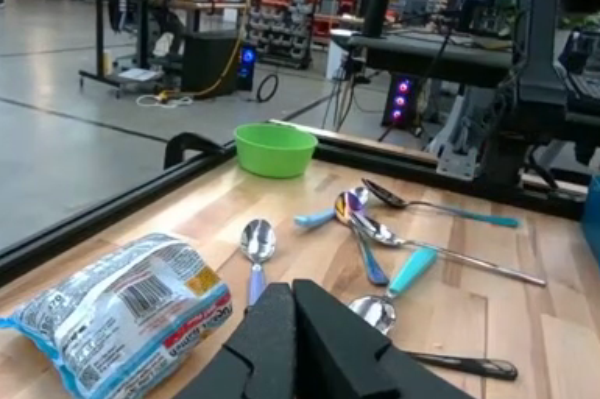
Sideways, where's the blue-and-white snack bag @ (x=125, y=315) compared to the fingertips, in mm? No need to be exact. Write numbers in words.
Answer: eighty millimetres left
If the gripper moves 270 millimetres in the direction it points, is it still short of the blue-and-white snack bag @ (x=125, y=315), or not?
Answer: no
